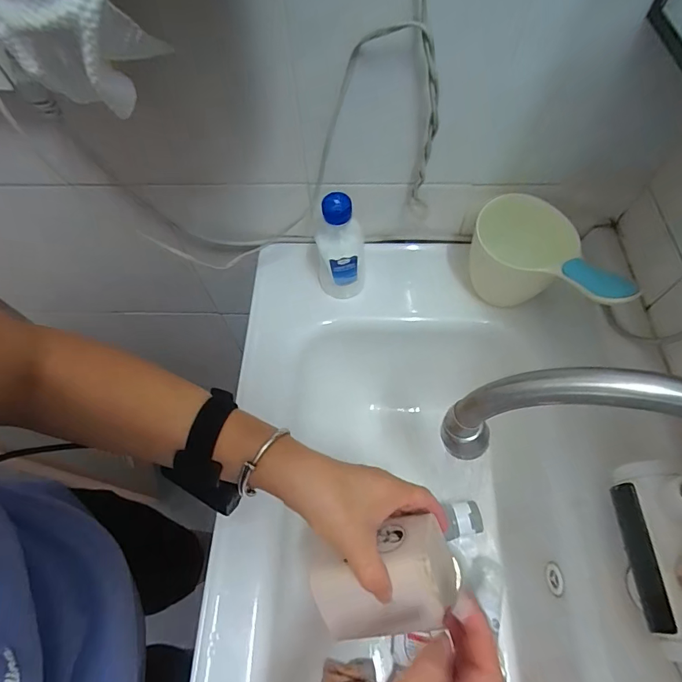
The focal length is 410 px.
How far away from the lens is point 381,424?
22.50 inches

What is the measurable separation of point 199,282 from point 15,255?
0.923 feet

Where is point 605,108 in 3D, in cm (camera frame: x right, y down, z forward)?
(26.0, -22.8, 40.1)

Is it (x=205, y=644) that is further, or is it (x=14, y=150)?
(x=14, y=150)

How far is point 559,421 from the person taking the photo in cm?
49.1

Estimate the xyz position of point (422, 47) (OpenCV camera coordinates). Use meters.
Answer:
(0.068, -0.246, 0.342)

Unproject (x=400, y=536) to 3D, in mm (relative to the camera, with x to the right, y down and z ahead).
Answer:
(47, 156, 325)

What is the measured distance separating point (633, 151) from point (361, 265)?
311mm

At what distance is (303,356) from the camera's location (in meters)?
0.553

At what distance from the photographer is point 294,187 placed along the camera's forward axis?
497 millimetres

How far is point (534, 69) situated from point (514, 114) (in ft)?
0.137

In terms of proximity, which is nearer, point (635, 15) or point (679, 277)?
point (635, 15)

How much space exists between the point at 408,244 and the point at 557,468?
339 millimetres

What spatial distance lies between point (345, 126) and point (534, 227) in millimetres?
229

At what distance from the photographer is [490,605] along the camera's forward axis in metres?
0.461

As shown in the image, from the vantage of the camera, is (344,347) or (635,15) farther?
(344,347)

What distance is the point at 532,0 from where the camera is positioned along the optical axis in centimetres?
33.1

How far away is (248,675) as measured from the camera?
36.3 cm

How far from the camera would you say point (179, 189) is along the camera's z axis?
1.650ft

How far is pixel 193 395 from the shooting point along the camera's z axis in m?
0.303

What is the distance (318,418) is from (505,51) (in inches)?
18.18

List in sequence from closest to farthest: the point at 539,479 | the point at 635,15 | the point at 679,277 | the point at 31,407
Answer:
the point at 31,407 → the point at 635,15 → the point at 679,277 → the point at 539,479

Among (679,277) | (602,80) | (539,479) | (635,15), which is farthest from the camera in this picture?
(539,479)
